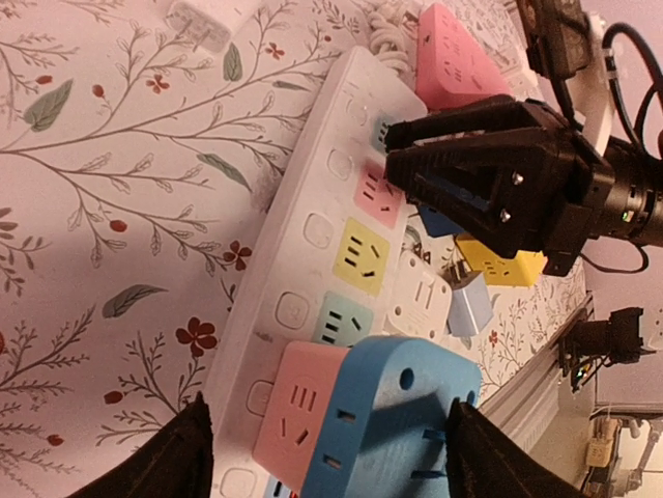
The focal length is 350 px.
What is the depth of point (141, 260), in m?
0.146
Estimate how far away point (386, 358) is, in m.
0.081
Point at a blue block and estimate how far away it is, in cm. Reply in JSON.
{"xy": [380, 446], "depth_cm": 7.7}
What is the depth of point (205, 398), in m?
0.148
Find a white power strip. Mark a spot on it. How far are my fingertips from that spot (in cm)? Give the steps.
Where the fingertips would meet: at (329, 423), depth ≈ 9.4 cm
White power strip: at (327, 246), depth ≈ 17.5 cm
Forward = object depth - fingertip depth = 17.5 - 9.4 = 8.1 cm
Right of the fingertips ≈ -0.1 cm
Down from the fingertips ≈ -5.1 cm
Straight-line distance = √(forward² + right² + down²) = √(8.1² + (-0.1)² + (-5.1)²) = 9.6 cm
